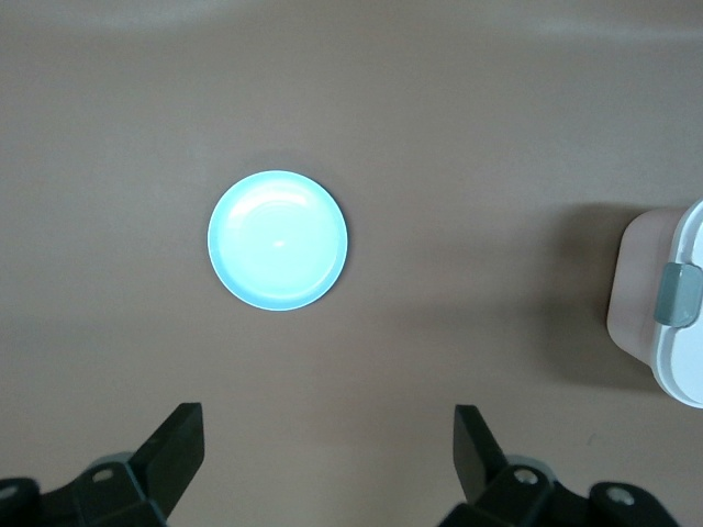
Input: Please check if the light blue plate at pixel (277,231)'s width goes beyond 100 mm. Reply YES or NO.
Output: YES
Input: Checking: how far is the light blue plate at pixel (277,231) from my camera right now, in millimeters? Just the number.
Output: 577
